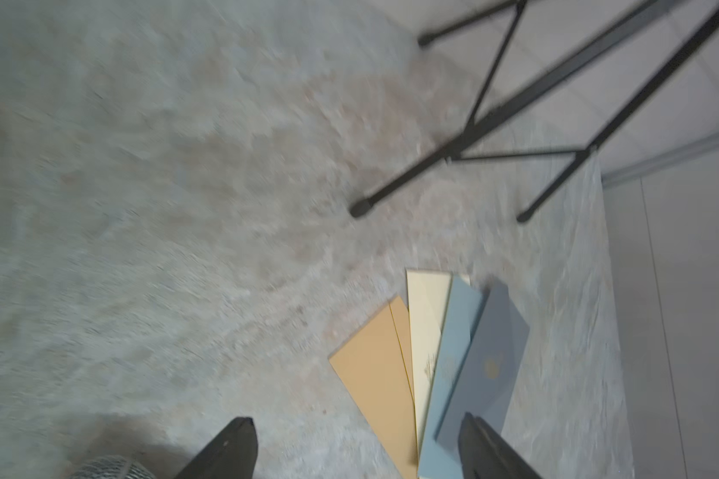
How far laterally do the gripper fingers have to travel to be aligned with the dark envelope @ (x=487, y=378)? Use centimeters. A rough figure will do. 16 to the right
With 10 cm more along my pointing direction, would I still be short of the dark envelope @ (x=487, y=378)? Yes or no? yes
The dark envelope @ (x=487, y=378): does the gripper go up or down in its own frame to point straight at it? down
